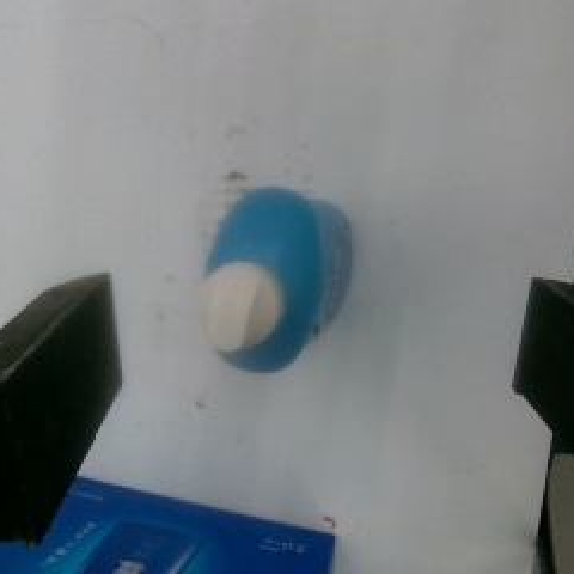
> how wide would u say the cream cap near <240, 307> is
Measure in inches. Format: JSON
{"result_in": 1.2}
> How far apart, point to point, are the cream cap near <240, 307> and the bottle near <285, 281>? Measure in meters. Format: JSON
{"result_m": 0.029}
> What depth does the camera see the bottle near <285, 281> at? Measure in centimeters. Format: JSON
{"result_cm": 21.4}
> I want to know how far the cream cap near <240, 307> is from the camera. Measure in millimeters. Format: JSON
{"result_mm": 193}
